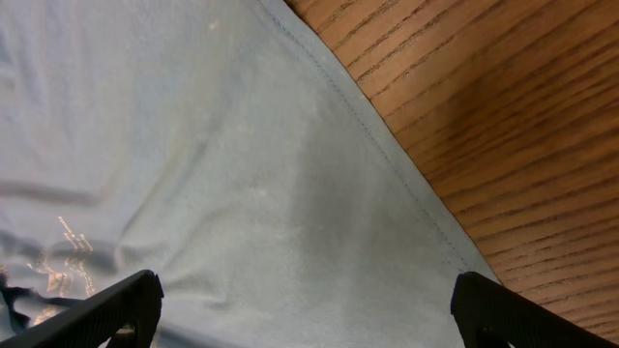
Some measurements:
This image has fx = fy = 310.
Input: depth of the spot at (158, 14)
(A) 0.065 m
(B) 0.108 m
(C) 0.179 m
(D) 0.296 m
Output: (C) 0.179 m
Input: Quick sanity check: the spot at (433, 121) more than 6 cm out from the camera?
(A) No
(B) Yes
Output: (B) Yes
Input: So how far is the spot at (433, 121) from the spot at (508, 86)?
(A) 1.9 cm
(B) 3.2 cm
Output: (B) 3.2 cm
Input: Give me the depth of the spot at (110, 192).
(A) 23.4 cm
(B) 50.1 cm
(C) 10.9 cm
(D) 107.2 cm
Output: (A) 23.4 cm
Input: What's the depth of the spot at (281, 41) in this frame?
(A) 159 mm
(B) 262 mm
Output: (A) 159 mm
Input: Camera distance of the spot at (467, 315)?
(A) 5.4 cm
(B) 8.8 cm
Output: (B) 8.8 cm
